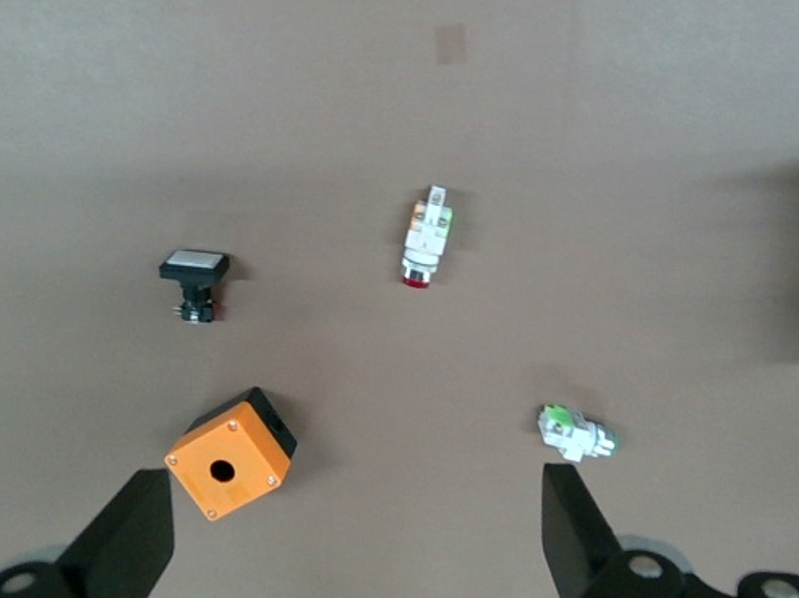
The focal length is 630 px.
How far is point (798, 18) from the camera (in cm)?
47.3
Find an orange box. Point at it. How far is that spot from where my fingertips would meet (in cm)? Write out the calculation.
Where the fingertips would meet: at (361, 481), depth ≈ 16.4 cm
Orange box: at (230, 456), depth ≈ 52.4 cm
Forward = object depth − fingertip depth = 52.4 − 16.4 = 36.0 cm
Right of the fingertips ≈ -13.1 cm
Down from the fingertips ≈ 11.6 cm
Straight-line distance = √(forward² + right² + down²) = √(36.0² + (-13.1)² + 11.6²) = 40.0 cm
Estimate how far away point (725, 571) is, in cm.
58.6
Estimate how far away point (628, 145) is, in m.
0.503
